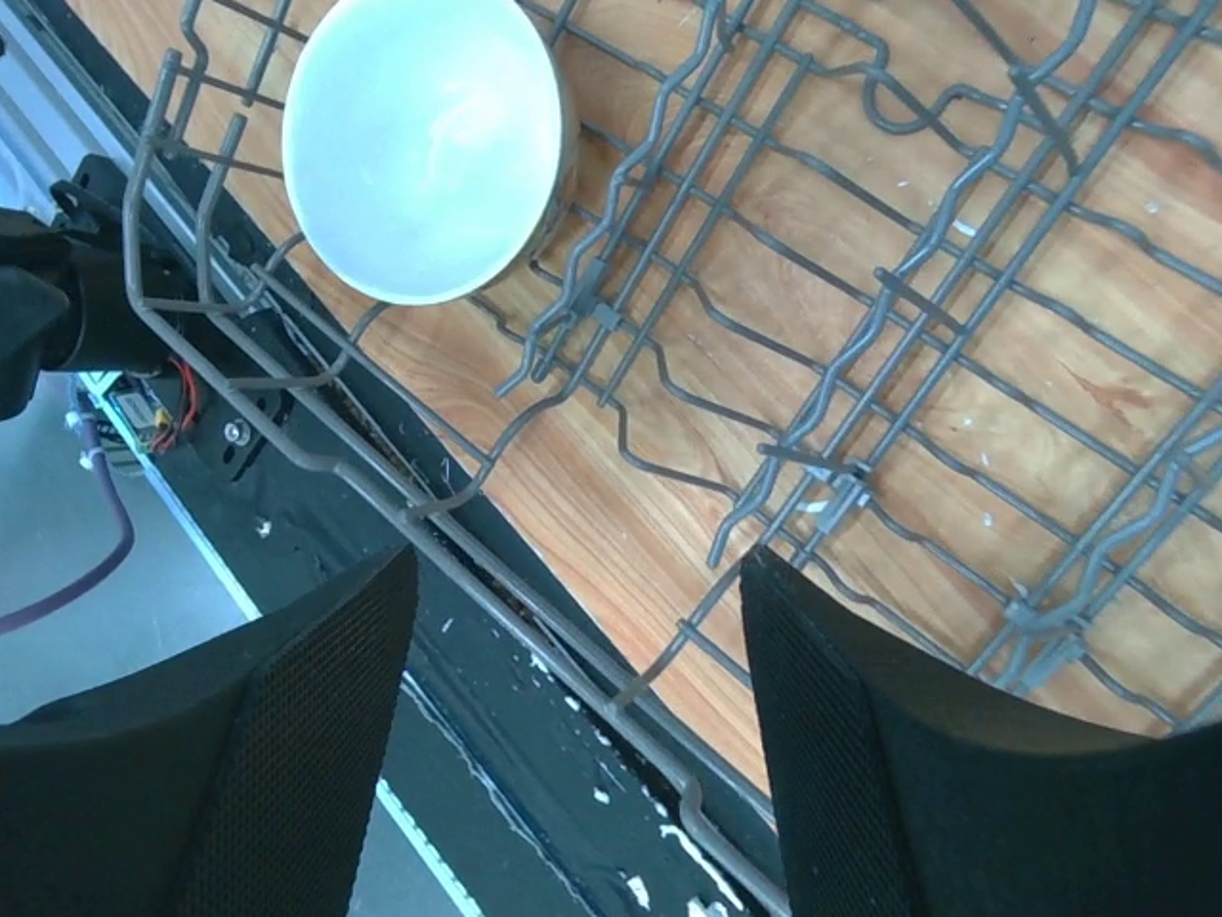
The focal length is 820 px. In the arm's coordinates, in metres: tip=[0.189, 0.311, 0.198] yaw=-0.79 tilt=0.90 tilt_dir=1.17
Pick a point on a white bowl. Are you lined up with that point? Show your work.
White bowl: at (422, 134)
Where the gripper would land if lowered straight down: (798, 482)
Offset right in the image ~ -0.149 m
Offset up in the image ~ 0.139 m
Image right, in the arm's axes = (cos(yaw), sin(yaw)) = (cos(-0.79), sin(-0.79)) = (0.704, -0.710)
Image up, in the arm's axes = (-sin(yaw), cos(yaw)) = (0.710, 0.704)
Move = offset right * image right + offset up * image up = -0.149 * (0.704, -0.710) + 0.139 * (0.710, 0.704) = (-0.006, 0.204) m
Target = tip + move = (0.189, 0.311) + (-0.006, 0.204) = (0.183, 0.515) m
Distance to move = sqrt((-0.006)**2 + 0.204**2) = 0.204 m
Lined up (within 0.02 m)? 0.204 >= 0.02, so no
